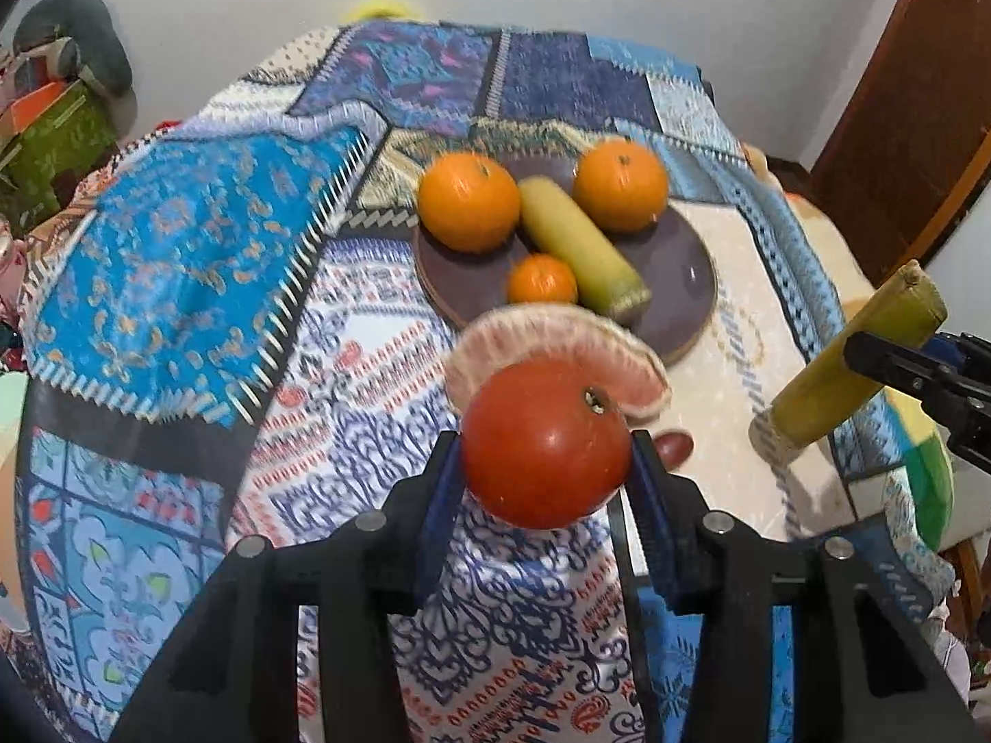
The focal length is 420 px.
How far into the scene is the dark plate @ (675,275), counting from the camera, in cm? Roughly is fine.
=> The estimated depth of the dark plate @ (675,275) from the camera is 27 cm.
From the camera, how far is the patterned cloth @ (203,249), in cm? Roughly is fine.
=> The depth of the patterned cloth @ (203,249) is 19 cm.
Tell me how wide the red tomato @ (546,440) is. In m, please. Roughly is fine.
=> From the image, the width of the red tomato @ (546,440) is estimated at 0.04 m.
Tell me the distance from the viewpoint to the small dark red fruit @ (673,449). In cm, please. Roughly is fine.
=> The estimated depth of the small dark red fruit @ (673,449) from the camera is 19 cm.
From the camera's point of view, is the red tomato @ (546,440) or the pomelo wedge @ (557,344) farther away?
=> Ranking the pomelo wedge @ (557,344) and the red tomato @ (546,440) by depth, the farther comes out as the pomelo wedge.
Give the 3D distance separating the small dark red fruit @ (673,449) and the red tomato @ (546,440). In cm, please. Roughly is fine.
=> From the small dark red fruit @ (673,449) to the red tomato @ (546,440) it is 11 cm.
